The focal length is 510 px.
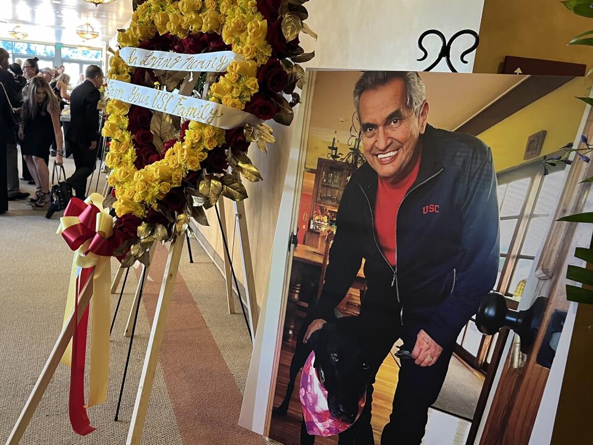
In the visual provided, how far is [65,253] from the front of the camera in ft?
13.1

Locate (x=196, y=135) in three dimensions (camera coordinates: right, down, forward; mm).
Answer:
(-318, -276, 1603)

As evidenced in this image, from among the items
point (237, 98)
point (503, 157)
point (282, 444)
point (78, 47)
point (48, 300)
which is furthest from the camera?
point (78, 47)

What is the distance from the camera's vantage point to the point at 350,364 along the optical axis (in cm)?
159

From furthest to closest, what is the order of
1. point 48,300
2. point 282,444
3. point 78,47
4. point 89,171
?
point 78,47
point 89,171
point 48,300
point 282,444

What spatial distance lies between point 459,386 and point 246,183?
2223mm

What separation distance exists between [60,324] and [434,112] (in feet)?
7.87

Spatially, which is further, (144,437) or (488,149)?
(144,437)

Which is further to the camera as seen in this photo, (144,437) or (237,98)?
(144,437)

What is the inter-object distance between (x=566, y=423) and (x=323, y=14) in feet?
7.08

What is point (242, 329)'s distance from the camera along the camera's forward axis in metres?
2.99

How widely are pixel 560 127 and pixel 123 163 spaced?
4.61 feet

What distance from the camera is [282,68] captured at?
1.61m

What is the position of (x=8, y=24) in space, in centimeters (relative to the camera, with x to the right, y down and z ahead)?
(-854, -587, 1491)

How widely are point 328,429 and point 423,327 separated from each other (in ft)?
1.63

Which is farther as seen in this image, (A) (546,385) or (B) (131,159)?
(B) (131,159)

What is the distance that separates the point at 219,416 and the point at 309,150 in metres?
1.25

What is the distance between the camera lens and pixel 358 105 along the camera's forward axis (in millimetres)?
1514

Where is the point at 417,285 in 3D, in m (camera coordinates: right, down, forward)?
(0.35, 0.18, 1.45)

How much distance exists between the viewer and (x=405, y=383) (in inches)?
59.4

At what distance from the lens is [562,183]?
1.27 metres

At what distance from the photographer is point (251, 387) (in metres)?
1.80

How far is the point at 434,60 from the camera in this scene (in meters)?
1.91
